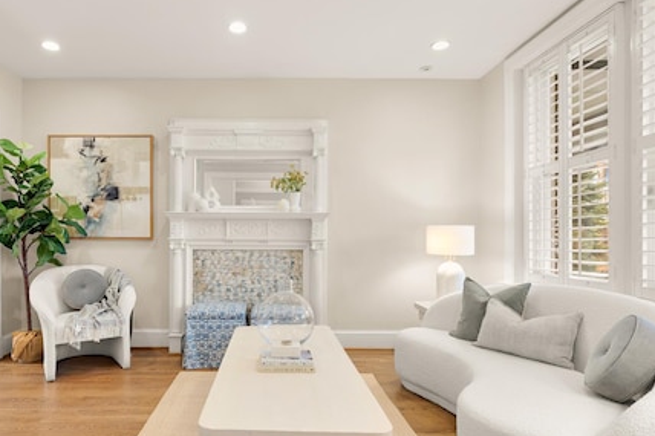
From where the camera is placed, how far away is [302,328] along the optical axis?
2.31 metres

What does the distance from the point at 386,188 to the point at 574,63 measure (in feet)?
5.75

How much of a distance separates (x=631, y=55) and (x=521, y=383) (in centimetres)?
206

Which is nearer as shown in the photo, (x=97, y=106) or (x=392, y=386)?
(x=392, y=386)

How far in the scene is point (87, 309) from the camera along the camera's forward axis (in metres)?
3.40

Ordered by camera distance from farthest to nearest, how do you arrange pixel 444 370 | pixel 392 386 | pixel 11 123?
pixel 11 123 > pixel 392 386 > pixel 444 370

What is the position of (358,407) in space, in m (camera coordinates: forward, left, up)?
(1.65, -0.11, -0.72)

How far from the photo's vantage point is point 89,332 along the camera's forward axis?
10.7 ft

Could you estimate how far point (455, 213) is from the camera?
4.55 metres

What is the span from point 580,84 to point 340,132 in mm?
1962

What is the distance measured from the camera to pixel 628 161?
288 centimetres

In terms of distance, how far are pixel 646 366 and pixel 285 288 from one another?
287 cm

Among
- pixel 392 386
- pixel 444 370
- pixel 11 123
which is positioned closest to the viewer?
pixel 444 370

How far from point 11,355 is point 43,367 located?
0.53 meters

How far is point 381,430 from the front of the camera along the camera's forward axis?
146cm

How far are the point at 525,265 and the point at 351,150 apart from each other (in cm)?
187

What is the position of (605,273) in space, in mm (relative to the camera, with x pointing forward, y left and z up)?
(3064, -1758, -366)

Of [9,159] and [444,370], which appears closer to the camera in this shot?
[444,370]

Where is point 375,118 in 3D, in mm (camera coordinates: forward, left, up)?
(4500, -445, 979)

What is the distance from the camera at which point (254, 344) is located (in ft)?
8.25

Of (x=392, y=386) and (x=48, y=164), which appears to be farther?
(x=48, y=164)

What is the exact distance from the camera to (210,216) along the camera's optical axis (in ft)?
13.5

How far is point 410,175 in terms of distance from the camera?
14.8 ft
